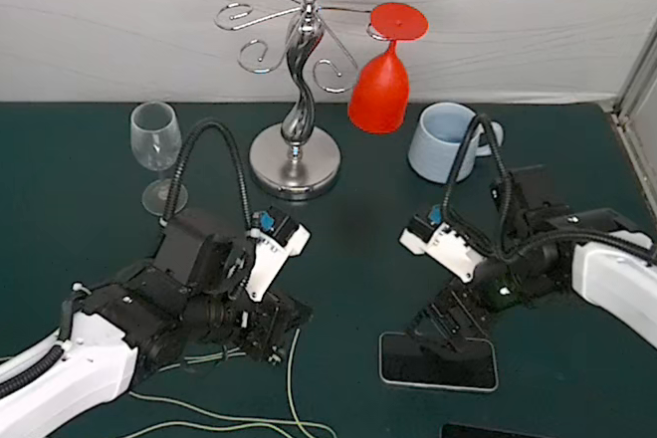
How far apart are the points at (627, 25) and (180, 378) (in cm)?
87.4
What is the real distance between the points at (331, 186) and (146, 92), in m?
0.37
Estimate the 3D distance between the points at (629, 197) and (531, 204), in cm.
50.7
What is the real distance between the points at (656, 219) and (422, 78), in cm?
41.7
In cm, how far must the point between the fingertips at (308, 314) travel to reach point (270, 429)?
17.4
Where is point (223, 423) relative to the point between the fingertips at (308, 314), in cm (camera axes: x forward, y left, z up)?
7.2, 9.9, -14.8
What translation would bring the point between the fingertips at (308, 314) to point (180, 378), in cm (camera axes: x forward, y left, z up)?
11.3, 15.5, -10.5
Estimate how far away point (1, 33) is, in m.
1.16
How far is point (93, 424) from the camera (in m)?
0.89
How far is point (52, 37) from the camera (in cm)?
116.4
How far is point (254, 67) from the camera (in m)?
0.90
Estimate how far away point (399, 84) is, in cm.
100.7
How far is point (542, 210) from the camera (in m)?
0.74
